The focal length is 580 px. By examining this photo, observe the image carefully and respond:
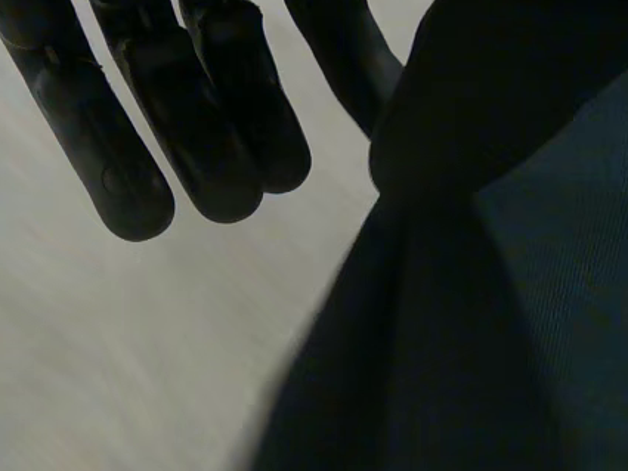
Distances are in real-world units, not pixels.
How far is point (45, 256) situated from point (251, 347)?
20.4cm

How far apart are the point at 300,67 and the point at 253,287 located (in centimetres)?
23.9

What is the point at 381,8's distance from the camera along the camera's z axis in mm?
662

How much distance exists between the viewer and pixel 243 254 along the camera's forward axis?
1.840 ft

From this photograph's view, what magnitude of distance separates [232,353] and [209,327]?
0.034 meters

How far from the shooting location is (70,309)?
0.497 m

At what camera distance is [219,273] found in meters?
0.550

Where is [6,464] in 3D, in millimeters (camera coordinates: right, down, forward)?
(-250, 186, 463)

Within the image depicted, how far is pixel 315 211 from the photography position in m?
0.595

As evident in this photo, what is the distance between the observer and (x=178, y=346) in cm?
52.7

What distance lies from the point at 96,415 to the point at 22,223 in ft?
0.584

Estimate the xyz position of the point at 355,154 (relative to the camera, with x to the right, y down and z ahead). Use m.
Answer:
(0.044, -0.087, 0.620)

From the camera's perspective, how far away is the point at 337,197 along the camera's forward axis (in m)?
0.607

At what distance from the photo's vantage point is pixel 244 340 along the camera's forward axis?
55.0 centimetres
